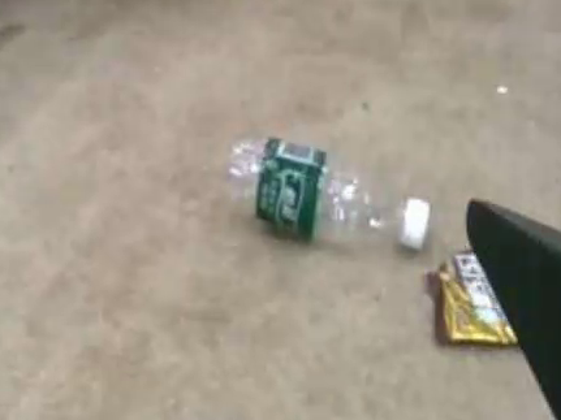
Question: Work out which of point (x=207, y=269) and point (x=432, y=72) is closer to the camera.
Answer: point (x=207, y=269)

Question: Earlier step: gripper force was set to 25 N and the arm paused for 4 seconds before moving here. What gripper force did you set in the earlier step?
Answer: The gripper force was set to 25 N.

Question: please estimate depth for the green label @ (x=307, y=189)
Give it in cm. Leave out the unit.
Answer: 57.5

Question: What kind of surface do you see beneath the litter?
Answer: A plain brownish-beige floor

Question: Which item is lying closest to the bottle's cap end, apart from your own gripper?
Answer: A shiny gold packet

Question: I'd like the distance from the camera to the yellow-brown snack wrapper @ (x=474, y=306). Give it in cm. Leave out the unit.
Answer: 54.3

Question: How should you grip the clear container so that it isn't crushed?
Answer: Gently, around its middle

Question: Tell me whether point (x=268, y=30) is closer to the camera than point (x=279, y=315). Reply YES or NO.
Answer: NO

